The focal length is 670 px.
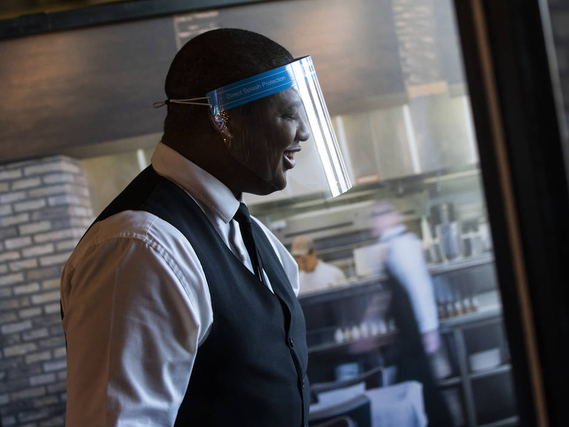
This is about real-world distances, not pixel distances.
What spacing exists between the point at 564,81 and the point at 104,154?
1882 millimetres

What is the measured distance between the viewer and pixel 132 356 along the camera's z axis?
3.34ft

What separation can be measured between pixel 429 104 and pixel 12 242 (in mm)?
1487

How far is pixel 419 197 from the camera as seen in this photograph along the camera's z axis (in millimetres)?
2353

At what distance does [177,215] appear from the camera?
1200 mm

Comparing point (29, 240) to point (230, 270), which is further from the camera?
point (29, 240)

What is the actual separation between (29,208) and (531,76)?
6.49 feet

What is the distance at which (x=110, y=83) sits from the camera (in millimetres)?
2177

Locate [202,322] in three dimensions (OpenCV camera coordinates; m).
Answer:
(-0.14, 0.18, 1.13)

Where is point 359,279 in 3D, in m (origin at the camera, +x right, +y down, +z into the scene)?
(0.26, 0.23, 2.33)

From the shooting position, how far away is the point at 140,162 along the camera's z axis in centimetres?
220

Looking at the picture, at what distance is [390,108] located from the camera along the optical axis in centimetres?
234

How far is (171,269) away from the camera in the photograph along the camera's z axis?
1066 mm

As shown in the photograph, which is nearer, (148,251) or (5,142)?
(148,251)

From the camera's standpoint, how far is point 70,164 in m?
2.16

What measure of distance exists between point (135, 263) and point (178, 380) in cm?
20

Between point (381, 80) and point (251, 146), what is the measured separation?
1136mm

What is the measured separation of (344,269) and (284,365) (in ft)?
3.53

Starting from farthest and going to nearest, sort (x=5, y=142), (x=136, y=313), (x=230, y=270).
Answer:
(x=5, y=142), (x=230, y=270), (x=136, y=313)

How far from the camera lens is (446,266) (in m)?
2.39

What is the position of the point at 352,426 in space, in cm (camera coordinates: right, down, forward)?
(23, 73, 232)

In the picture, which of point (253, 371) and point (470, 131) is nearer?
point (253, 371)

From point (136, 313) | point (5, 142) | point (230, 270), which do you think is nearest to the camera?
point (136, 313)
